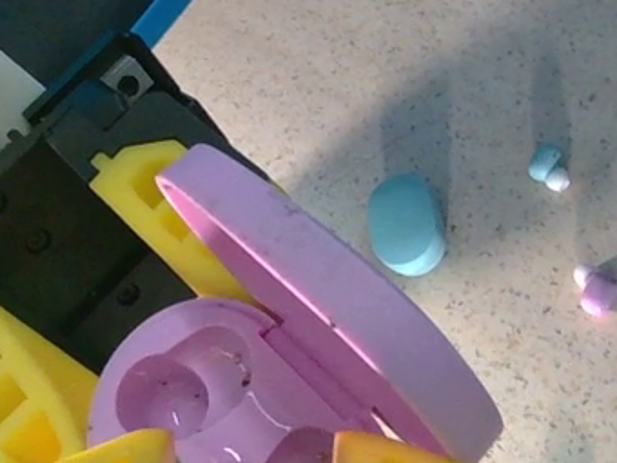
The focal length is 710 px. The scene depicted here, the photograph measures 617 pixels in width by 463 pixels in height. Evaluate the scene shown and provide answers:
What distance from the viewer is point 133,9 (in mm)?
720

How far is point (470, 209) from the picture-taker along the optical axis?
0.420 meters

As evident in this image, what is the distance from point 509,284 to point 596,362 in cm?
5.9

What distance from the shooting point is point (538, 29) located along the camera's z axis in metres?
0.445

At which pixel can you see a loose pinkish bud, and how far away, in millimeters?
(599,291), 350 millimeters

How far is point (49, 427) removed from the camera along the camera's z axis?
0.125m

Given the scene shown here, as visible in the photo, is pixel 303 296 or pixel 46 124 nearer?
pixel 303 296

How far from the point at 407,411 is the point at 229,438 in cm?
3.6

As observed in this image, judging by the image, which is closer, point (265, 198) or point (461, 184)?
point (265, 198)

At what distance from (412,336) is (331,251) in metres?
0.014

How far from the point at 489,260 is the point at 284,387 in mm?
309

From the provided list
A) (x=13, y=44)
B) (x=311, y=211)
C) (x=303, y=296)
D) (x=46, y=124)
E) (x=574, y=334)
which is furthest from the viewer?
(x=13, y=44)

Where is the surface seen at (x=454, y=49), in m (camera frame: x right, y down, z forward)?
(0.096, -0.120, 0.473)

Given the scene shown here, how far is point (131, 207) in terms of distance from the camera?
139 mm

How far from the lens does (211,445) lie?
11.0 centimetres

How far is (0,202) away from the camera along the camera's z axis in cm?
15.5

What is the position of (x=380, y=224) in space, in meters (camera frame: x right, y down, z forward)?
(0.041, -0.005, 0.417)

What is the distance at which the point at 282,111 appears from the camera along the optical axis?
53.7 cm
